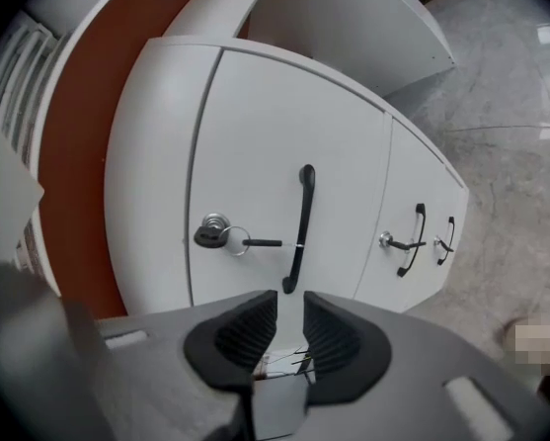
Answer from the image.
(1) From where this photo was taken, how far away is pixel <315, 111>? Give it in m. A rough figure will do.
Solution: 0.11
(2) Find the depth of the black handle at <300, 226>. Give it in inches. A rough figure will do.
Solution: 5
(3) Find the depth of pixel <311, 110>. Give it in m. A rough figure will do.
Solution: 0.10
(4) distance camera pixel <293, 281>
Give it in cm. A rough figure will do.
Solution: 13
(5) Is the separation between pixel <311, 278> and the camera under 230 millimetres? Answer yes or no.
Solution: Yes.
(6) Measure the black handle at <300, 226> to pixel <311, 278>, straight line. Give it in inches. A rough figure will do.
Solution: 2
